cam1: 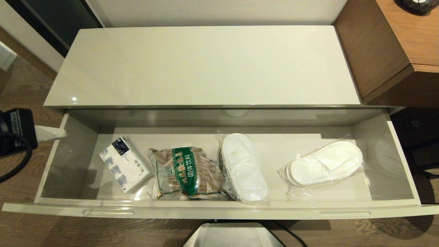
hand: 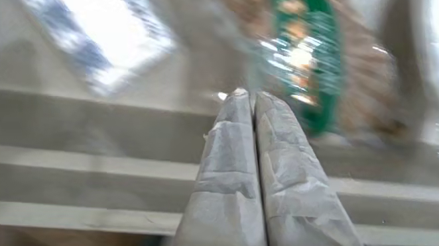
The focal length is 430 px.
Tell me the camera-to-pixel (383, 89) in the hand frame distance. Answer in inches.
about 19 in

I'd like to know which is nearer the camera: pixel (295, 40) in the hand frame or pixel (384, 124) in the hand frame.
pixel (295, 40) in the hand frame

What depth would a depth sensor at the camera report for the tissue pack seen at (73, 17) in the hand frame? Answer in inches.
about 16 in

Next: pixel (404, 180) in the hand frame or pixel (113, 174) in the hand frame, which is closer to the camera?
pixel (113, 174) in the hand frame

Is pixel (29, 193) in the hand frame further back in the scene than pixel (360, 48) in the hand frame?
nope

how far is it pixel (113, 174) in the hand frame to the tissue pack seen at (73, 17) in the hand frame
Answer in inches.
about 7 in

